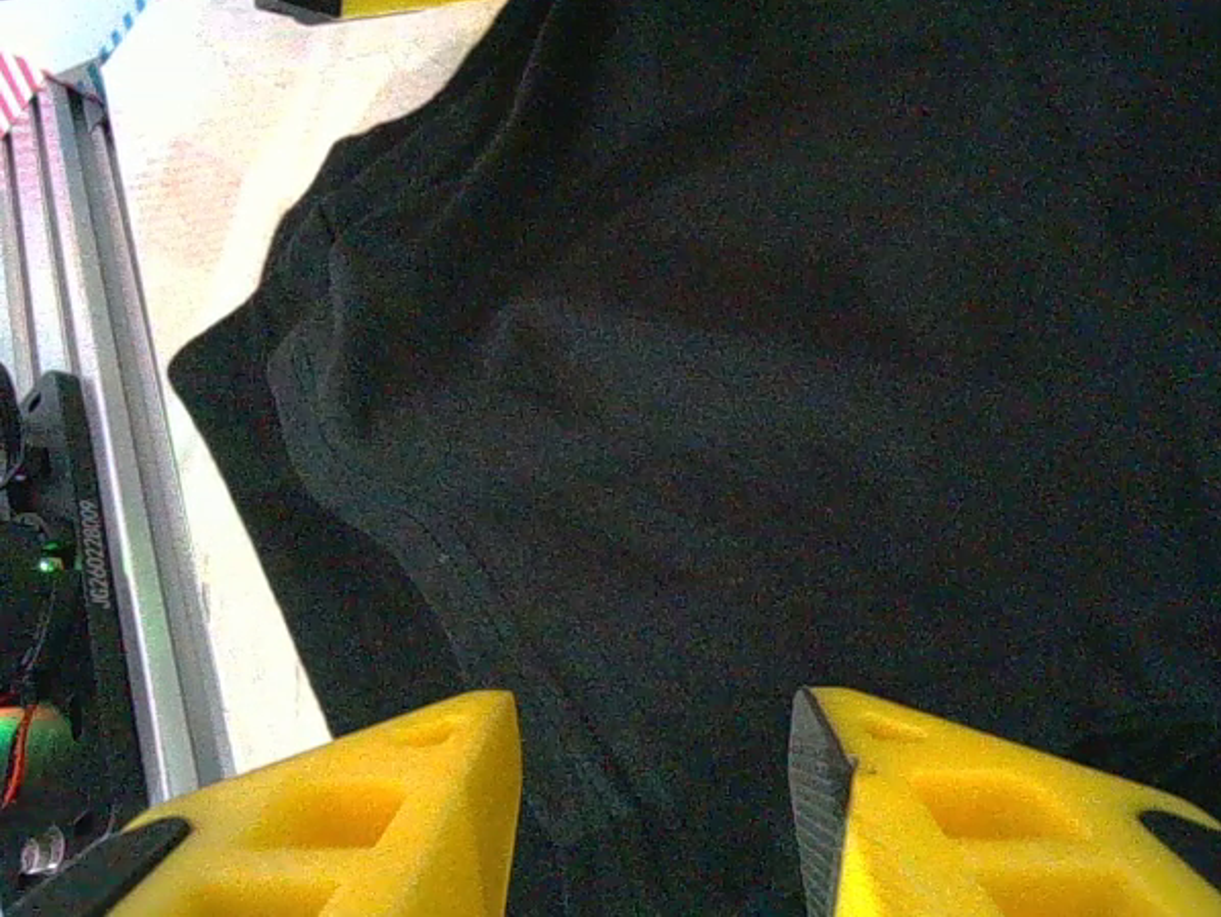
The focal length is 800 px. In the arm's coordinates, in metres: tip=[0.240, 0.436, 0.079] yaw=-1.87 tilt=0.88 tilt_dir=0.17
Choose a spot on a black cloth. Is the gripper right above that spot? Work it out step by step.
Black cloth: pixel (809, 315)
Spot straight below the gripper: (817, 712)
Offset right in the image ~ 0.005 m
Offset up in the image ~ 0.076 m
Image right, in the arm's axes = (cos(yaw), sin(yaw)) = (cos(-1.87), sin(-1.87)) = (-0.295, -0.956)
Image up, in the arm's axes = (-sin(yaw), cos(yaw)) = (0.956, -0.295)
Move = offset right * image right + offset up * image up = 0.005 * (-0.295, -0.956) + 0.076 * (0.956, -0.295) = (0.071, -0.027) m
Goal = tip + move = (0.240, 0.436) + (0.071, -0.027) = (0.311, 0.409) m
Distance to move = sqrt(0.071**2 + (-0.027)**2) = 0.076 m
Lined up (within 0.02 m)? 0.076 >= 0.02, so no
